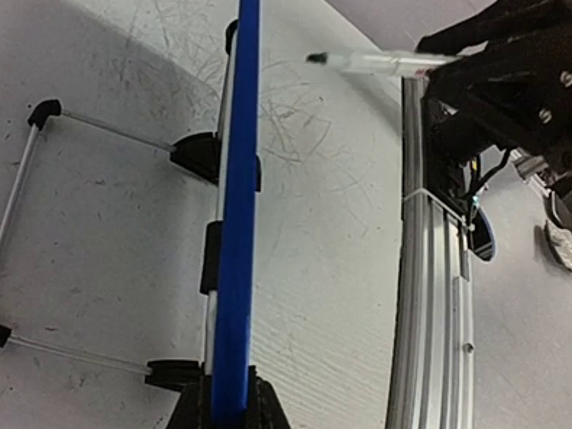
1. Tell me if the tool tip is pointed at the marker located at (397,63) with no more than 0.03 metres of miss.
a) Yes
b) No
b
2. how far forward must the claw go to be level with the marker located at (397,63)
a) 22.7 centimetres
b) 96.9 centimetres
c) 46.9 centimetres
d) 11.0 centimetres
d
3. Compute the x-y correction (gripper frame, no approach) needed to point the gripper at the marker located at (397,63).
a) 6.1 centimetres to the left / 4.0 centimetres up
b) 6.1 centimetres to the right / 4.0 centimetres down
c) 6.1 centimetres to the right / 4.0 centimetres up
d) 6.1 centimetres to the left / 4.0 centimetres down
c
